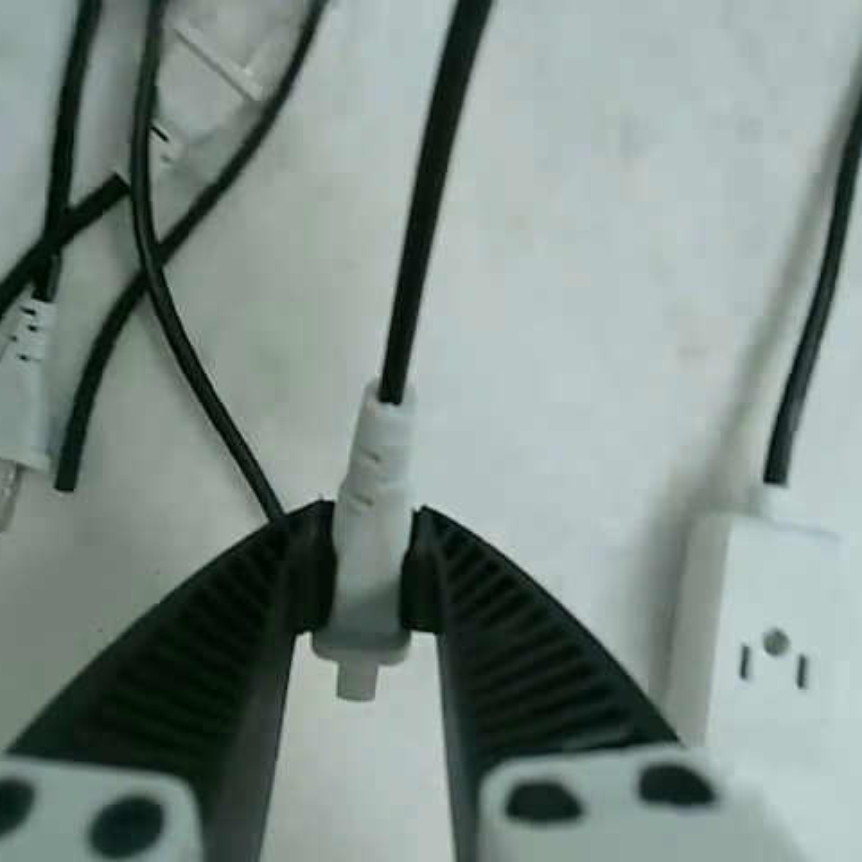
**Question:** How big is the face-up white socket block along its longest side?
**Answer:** About 2.0 inches

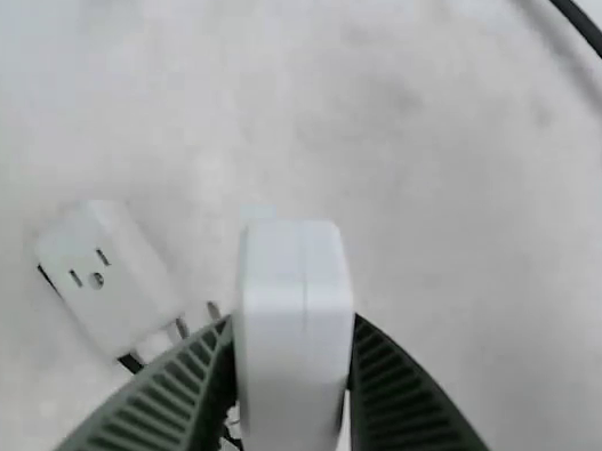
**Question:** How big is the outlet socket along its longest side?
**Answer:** About 2.0 inches

